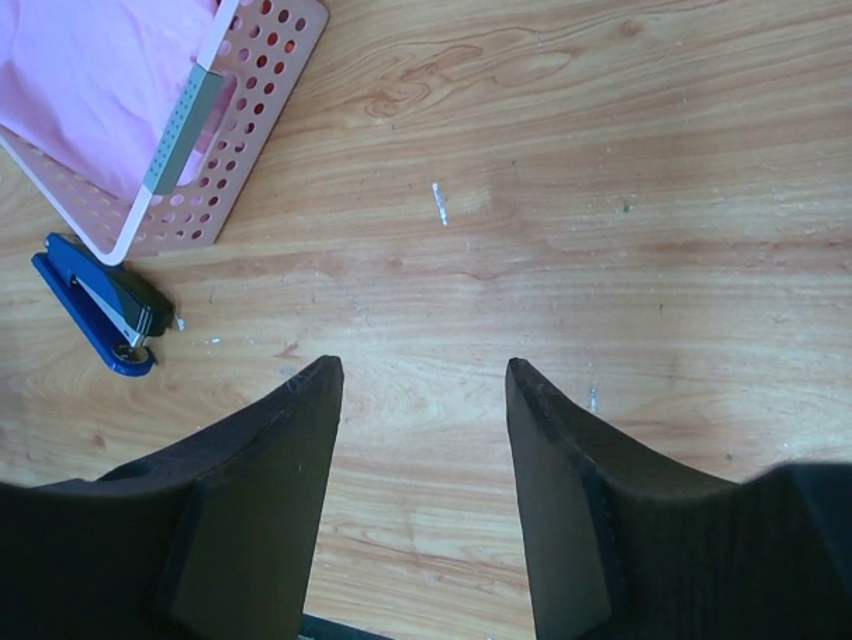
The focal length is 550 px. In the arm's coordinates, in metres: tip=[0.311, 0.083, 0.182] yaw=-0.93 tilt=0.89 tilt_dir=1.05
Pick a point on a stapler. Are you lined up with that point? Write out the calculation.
Stapler: at (114, 305)
Spot straight below the gripper: (571, 312)
Gap right in the image ≈ -0.360 m
Gap up in the image ≈ -0.008 m
Image right, in the arm's axes = (cos(yaw), sin(yaw)) = (cos(-0.93), sin(-0.93)) = (0.598, -0.802)
Image up, in the arm's axes = (-sin(yaw), cos(yaw)) = (0.802, 0.598)
Move = gap right * image right + gap up * image up = -0.360 * (0.598, -0.802) + (-0.008) * (0.802, 0.598) = (-0.222, 0.284) m
New position = tip + move = (0.311, 0.083) + (-0.222, 0.284) = (0.089, 0.367) m
Distance to move = sqrt((-0.222)^2 + 0.284^2) = 0.360 m
Lined up (within 0.02 m)? 0.360 >= 0.02, so no
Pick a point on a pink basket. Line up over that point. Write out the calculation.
Pink basket: at (270, 24)
Spot straight below the gripper: (571, 312)
Gap right in the image ≈ -0.164 m
Gap up in the image ≈ 0.165 m
Image right, in the arm's axes = (cos(yaw), sin(yaw)) = (cos(-0.93), sin(-0.93)) = (0.598, -0.802)
Image up, in the arm's axes = (-sin(yaw), cos(yaw)) = (0.802, 0.598)
Move = gap right * image right + gap up * image up = -0.164 * (0.598, -0.802) + 0.165 * (0.802, 0.598) = (0.034, 0.230) m
New position = tip + move = (0.311, 0.083) + (0.034, 0.230) = (0.345, 0.313) m
Distance to move = sqrt(0.034^2 + 0.230^2) = 0.232 m
Lined up before moving (within 0.02 m)? 0.232 >= 0.02, so no
